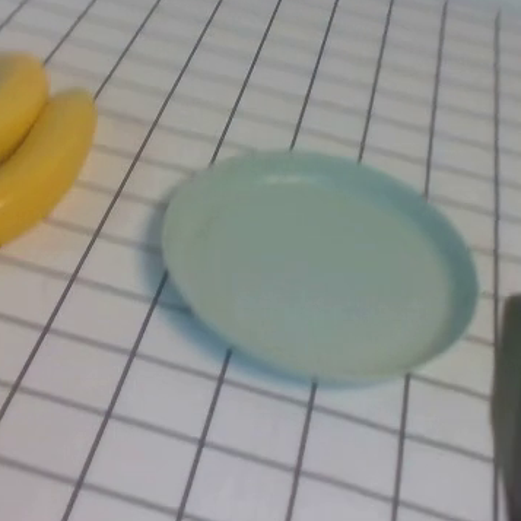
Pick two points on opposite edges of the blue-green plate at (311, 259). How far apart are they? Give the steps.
Actual span ≈ 19.0 cm
Edges: (162, 228), (475, 306)
Apparent span = √((475 − 162)² + (306 − 228)²) = 323 px
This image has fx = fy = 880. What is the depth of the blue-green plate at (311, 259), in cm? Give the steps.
Depth = focal length × actual span ÷ apparent span = 880 × 19.0 ÷ 323 = 51.8 cm
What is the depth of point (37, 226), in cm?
54.0
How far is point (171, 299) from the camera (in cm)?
51.2
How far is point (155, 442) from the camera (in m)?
0.44
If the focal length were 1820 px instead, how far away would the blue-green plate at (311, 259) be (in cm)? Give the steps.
Depth = focal length × actual span ÷ apparent span = 1820 × 19.0 ÷ 323 = 107.1 cm
